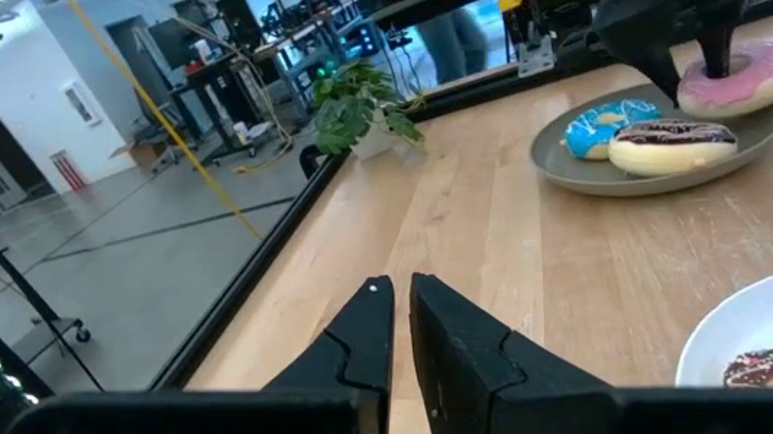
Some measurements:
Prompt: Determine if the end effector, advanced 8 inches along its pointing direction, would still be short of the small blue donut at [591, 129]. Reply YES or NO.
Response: YES.

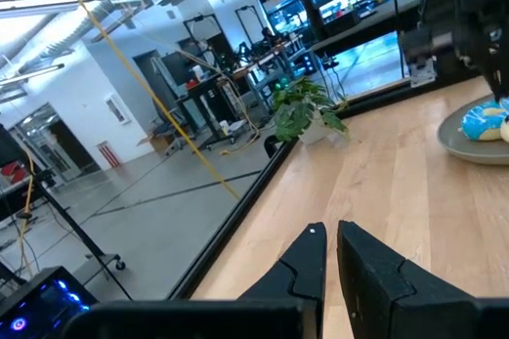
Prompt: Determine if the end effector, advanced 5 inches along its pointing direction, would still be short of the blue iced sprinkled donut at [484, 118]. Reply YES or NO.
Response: YES.

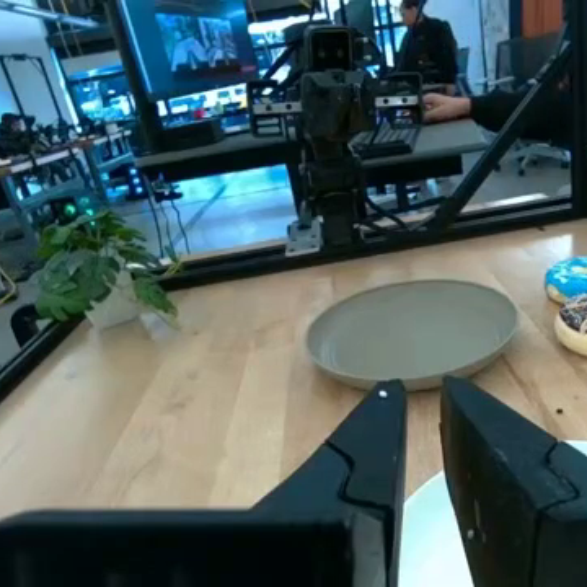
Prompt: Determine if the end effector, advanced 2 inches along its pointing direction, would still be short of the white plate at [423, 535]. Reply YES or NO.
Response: YES.

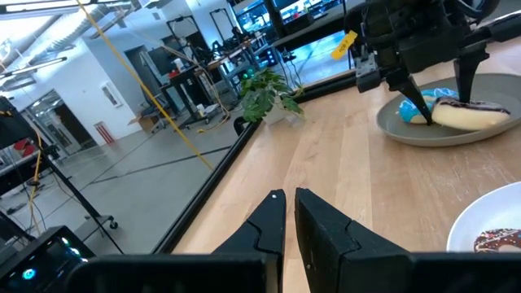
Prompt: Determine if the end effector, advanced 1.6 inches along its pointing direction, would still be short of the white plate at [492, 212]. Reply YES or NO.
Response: YES.

